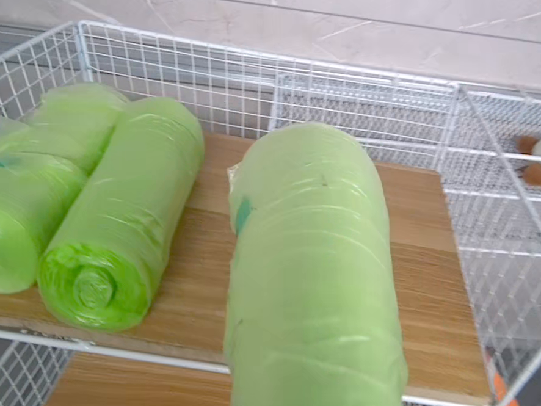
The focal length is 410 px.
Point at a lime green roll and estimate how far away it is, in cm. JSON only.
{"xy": [104, 263], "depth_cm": 16.8}
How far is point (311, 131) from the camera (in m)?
0.12
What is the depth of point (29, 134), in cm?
21.6
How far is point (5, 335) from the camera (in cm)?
19.6
